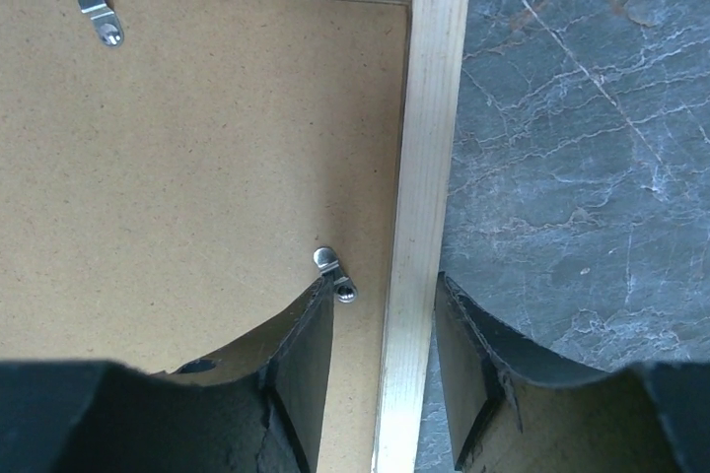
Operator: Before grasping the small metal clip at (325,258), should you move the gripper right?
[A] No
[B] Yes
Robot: [A] No
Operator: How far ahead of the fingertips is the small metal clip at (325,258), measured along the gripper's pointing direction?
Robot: 0.009 metres
